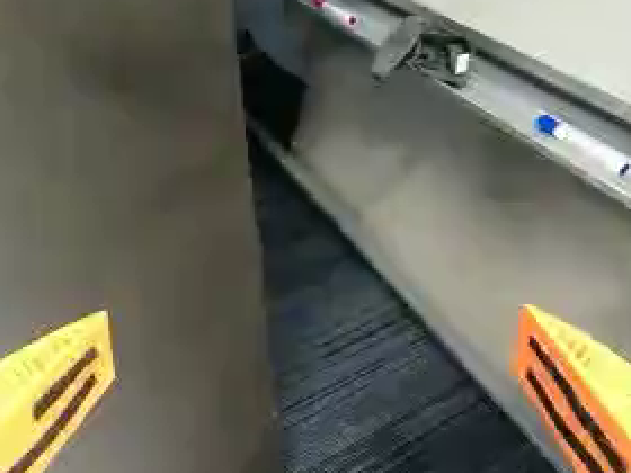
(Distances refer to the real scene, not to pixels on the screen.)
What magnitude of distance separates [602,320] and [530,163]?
27.8cm

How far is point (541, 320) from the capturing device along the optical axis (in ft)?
0.563

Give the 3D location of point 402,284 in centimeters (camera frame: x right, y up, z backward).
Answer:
(20.9, -11.6, -133.5)

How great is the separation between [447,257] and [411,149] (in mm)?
251

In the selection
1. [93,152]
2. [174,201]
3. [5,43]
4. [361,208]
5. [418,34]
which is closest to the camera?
[5,43]

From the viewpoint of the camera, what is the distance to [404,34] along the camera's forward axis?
758 mm

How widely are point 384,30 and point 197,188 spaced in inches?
20.59

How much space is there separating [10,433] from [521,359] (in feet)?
0.509

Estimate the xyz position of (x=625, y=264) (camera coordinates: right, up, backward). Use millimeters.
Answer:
(461, -40, -815)

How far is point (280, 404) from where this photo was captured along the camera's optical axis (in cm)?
113.2

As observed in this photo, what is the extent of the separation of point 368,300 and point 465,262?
293mm

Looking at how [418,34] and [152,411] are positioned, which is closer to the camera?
[152,411]

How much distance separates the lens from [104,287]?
418 millimetres

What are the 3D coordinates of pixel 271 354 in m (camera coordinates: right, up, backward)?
(-0.101, -0.262, -1.221)

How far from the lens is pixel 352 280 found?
1393 mm

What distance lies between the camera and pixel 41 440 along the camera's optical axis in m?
0.148

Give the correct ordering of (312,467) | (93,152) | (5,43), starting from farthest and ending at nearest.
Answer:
(312,467) → (93,152) → (5,43)

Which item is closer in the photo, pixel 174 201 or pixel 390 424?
pixel 174 201

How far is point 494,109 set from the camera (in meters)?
0.702

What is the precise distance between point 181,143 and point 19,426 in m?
0.326

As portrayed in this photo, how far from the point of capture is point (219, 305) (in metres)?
0.581

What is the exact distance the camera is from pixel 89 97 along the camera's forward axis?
13.43 inches

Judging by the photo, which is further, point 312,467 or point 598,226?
point 312,467
